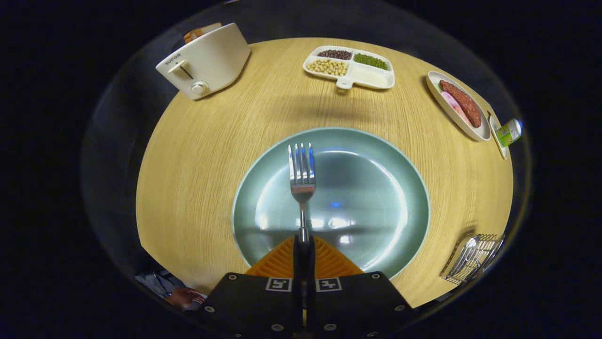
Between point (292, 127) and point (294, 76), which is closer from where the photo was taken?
point (292, 127)

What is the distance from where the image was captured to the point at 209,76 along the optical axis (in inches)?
7.07

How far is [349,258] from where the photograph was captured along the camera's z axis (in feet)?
0.499

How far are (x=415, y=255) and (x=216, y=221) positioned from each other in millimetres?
262

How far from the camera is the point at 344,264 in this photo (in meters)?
0.088

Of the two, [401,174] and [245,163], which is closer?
[401,174]

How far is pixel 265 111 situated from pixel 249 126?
3.8 cm

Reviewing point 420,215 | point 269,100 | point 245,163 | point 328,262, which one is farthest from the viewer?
point 269,100

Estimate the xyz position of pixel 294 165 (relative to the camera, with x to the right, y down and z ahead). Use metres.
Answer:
(-0.011, -0.013, 0.166)

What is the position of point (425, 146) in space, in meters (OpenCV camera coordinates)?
(0.180, -0.050, 0.173)

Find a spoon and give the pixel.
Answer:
[466, 256]

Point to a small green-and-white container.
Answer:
[510,131]

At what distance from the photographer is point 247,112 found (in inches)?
8.59

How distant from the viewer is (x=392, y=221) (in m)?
0.152

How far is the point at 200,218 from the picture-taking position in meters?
0.187

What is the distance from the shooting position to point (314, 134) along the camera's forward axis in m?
0.160

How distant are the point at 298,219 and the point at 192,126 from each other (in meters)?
0.273

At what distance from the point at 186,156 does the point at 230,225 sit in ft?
0.530

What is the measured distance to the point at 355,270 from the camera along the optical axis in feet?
0.255
